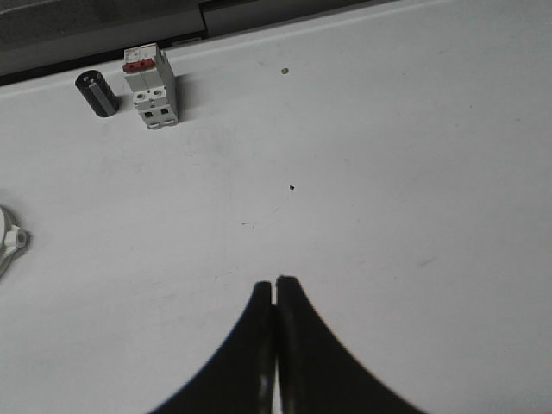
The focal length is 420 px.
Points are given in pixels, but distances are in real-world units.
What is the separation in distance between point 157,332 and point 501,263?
285 millimetres

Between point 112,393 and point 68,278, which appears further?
point 68,278

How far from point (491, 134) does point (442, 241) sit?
129 mm

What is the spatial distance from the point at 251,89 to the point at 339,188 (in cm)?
17.2

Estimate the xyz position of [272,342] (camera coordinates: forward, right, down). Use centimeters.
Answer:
(8.7, 0.0, 3.0)

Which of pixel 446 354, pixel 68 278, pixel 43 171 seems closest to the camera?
pixel 446 354

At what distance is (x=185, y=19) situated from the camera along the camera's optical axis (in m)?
0.535

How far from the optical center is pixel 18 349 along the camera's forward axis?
0.362 m

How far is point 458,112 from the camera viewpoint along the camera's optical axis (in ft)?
1.418

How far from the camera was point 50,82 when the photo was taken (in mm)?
549

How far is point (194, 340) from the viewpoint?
0.345 meters

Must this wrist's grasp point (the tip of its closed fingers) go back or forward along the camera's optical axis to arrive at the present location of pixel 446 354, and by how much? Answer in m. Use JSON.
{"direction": "forward", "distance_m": 0.196}

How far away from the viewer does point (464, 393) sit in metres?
0.297

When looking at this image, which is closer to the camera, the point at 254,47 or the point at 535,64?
the point at 535,64

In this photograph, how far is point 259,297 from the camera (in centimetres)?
10.2

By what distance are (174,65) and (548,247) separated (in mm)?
444

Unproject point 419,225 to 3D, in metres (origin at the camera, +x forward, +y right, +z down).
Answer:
(0.371, 0.127, 0.025)

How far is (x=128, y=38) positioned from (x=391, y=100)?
13.19 inches

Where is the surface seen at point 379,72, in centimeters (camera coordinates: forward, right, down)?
(47.8, 12.0, -13.9)

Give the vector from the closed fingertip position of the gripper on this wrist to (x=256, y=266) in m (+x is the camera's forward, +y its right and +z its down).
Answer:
(0.255, -0.018, 0.029)

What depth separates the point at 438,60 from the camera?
47.5 centimetres

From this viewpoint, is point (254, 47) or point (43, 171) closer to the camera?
point (43, 171)

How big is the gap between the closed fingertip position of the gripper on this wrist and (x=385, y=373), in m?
0.231

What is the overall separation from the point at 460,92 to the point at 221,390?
452mm

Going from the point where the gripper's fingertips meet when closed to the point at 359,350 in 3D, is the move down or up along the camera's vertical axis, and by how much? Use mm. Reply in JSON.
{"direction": "down", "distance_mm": 84}

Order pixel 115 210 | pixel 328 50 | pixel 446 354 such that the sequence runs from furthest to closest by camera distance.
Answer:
1. pixel 328 50
2. pixel 115 210
3. pixel 446 354

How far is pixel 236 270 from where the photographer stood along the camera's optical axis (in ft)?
1.222
